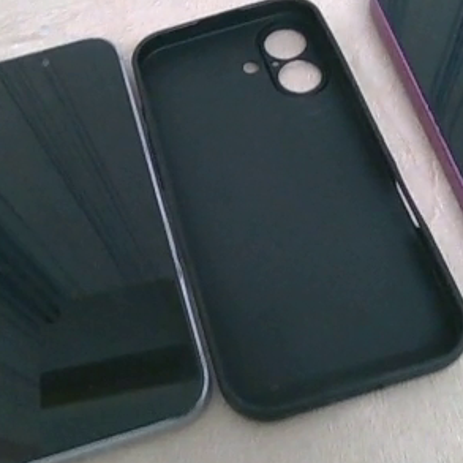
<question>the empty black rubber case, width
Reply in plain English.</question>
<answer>roughly 8 centimeters</answer>
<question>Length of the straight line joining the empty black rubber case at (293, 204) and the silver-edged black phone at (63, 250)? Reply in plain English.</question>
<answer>~7 centimeters</answer>
